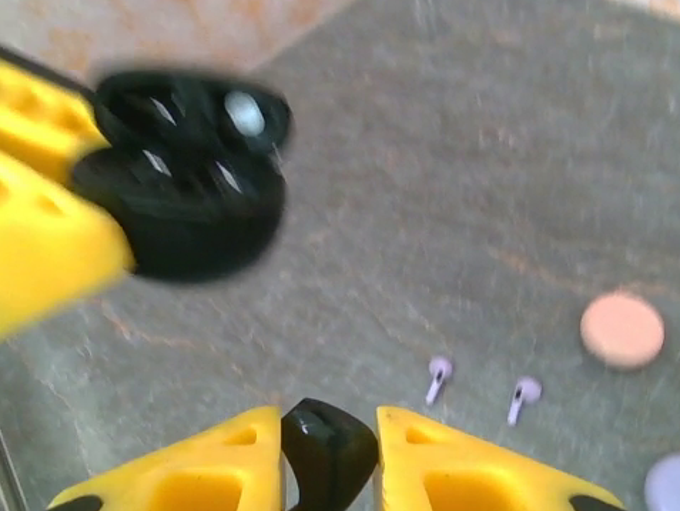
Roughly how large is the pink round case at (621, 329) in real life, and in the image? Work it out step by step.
Actual span ~ 5.0 cm
Edges: (606, 362), (638, 297)
Span in the image = sqrt((638 - 606)**2 + (362 - 297)**2) = 72 px
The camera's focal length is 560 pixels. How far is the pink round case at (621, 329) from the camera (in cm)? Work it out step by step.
Depth = focal length * actual span / span in the image = 560 * 5.0 / 72 = 38.9 cm
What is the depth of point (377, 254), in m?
0.461
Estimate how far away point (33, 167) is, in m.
0.135
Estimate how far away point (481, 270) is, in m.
0.430
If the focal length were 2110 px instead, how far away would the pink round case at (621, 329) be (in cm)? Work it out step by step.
Depth = focal length * actual span / span in the image = 2110 * 5.0 / 72 = 146.5 cm
